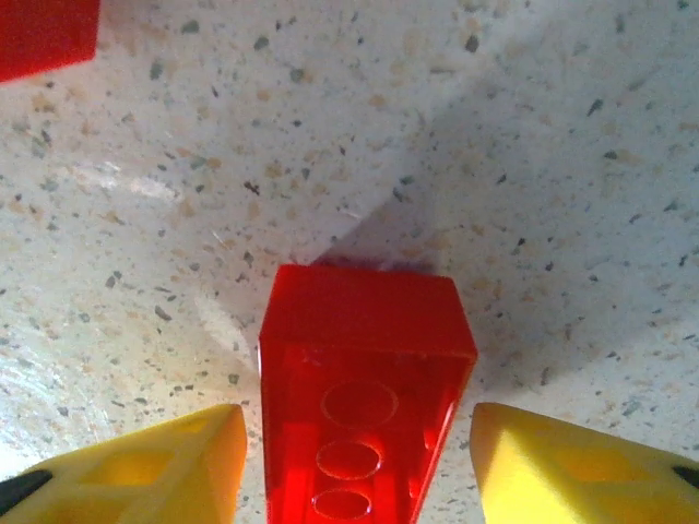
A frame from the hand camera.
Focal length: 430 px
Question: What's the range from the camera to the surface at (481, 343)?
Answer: 3.6 in.

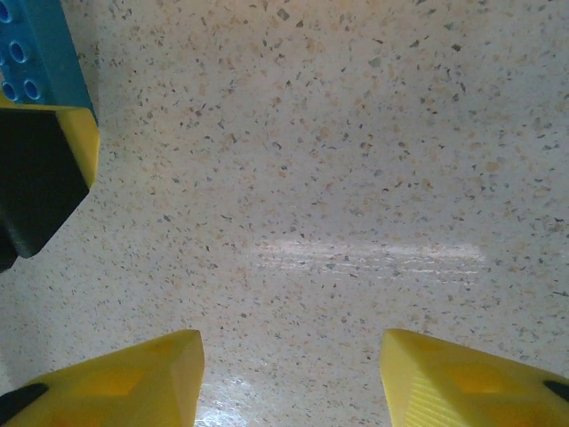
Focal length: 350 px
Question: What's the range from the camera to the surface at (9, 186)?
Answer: 4.8 in.

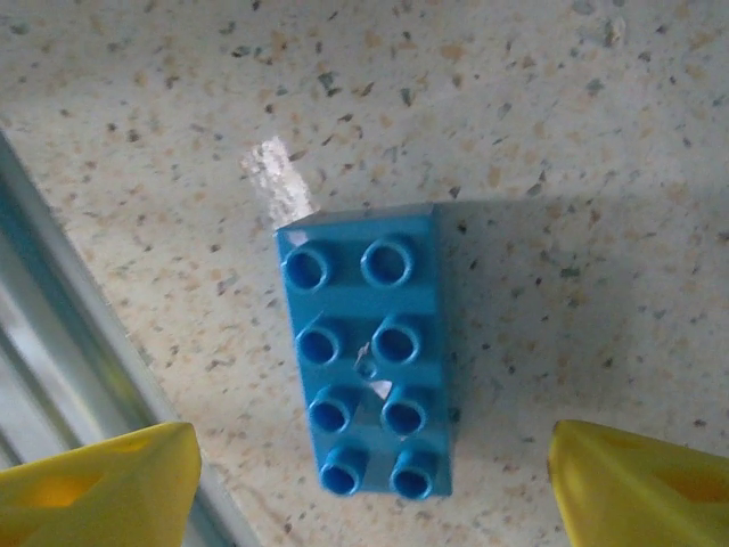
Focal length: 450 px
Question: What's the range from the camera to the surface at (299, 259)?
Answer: 3.5 in.

